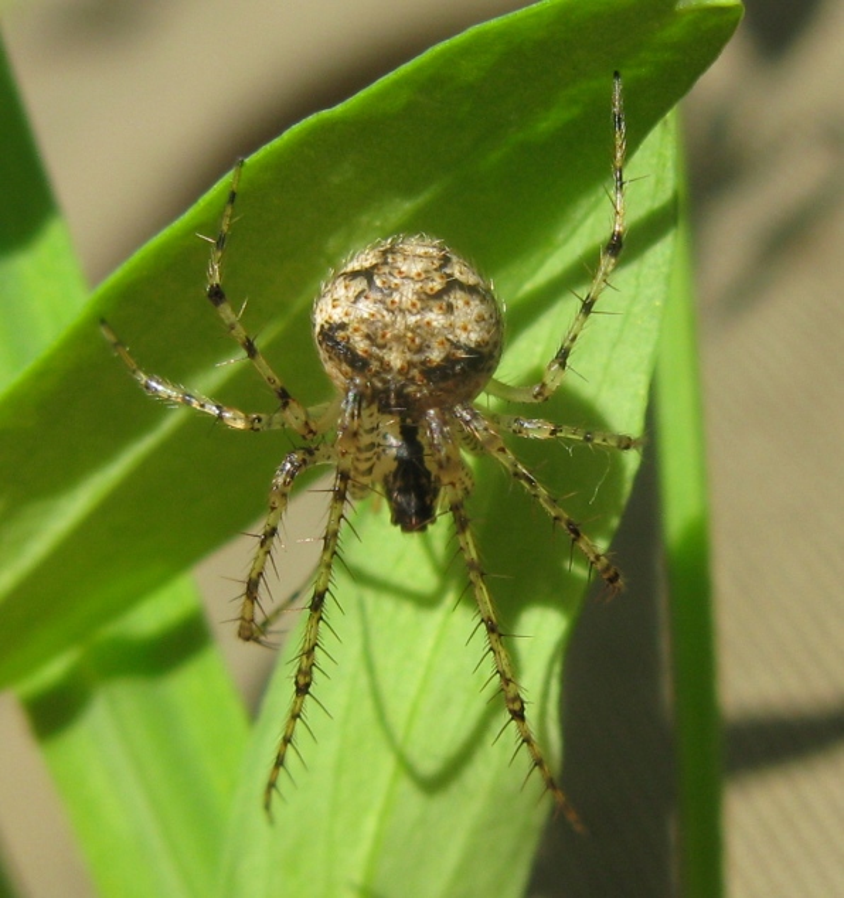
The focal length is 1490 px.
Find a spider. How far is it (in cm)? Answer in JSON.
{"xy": [407, 424], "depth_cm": 2.6}
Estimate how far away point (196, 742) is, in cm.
2.7
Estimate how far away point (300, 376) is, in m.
0.024
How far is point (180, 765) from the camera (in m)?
0.027
